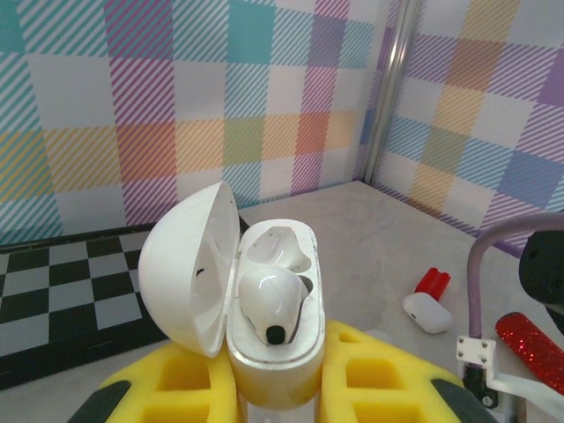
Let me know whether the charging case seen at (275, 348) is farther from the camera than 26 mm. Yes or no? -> Yes
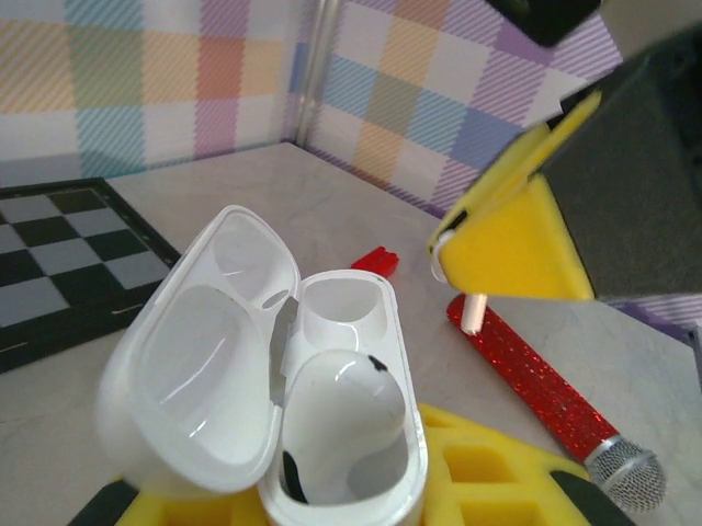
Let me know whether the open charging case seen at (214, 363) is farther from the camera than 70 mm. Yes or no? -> No
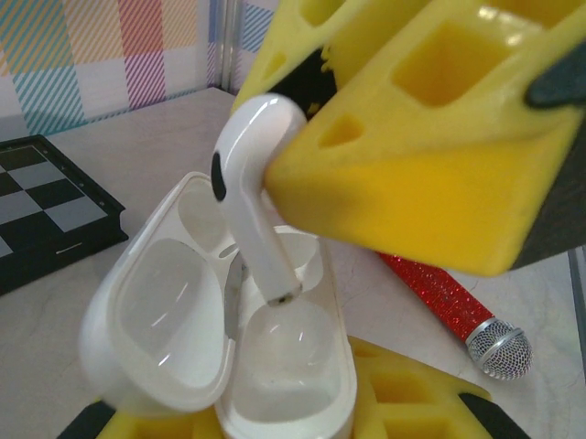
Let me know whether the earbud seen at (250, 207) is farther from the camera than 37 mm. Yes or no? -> Yes
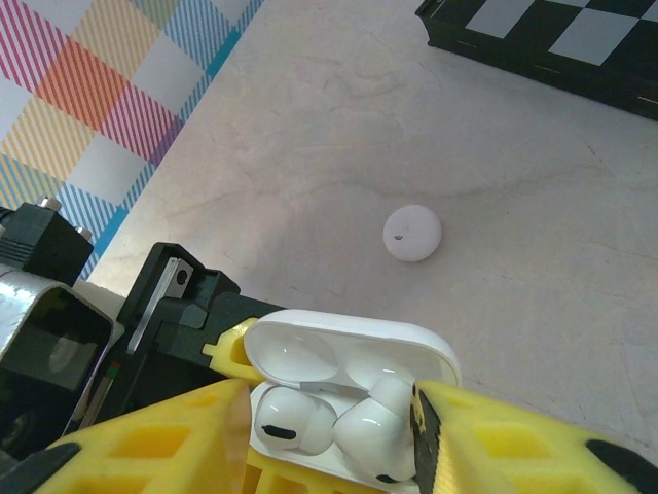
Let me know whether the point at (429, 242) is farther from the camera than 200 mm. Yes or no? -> Yes
